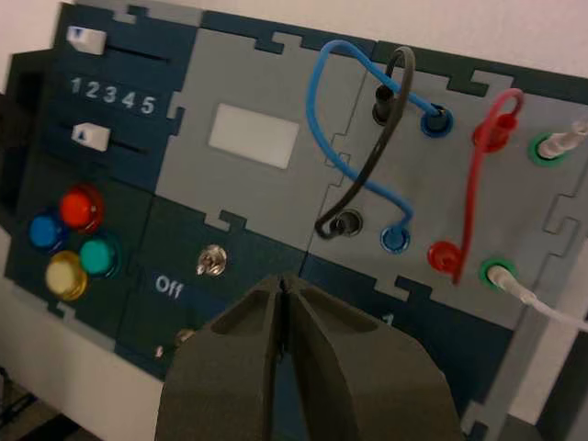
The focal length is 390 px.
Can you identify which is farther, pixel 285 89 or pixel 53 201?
pixel 53 201

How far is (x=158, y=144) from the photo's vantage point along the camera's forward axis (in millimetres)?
225

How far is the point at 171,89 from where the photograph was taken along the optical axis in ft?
0.726

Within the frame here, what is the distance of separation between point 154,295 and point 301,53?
0.161 metres

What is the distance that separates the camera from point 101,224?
0.783 feet

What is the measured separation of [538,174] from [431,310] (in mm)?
74

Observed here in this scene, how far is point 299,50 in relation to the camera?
0.658 ft

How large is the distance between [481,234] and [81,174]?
232 mm

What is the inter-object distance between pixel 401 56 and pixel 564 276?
0.118 metres

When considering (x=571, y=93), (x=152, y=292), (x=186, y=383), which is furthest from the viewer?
(x=152, y=292)

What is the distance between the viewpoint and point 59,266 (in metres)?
0.241

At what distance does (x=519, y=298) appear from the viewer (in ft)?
0.553

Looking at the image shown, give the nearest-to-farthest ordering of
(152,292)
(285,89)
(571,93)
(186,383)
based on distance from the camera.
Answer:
(186,383)
(571,93)
(285,89)
(152,292)

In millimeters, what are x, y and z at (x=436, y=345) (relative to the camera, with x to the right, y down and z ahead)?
(66, 58, 188)

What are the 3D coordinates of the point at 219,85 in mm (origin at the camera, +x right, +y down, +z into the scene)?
(-42, -75, 213)

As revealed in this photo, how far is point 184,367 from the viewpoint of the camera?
0.240 feet

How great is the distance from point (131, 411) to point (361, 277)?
273 millimetres

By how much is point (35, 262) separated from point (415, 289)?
0.247 metres

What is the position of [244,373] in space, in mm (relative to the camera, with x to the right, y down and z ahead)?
(-9, 29, 73)

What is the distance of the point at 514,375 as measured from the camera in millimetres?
180

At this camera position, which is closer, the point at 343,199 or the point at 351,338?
the point at 351,338

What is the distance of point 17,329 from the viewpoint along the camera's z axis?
378 millimetres

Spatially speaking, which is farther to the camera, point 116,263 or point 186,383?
point 116,263
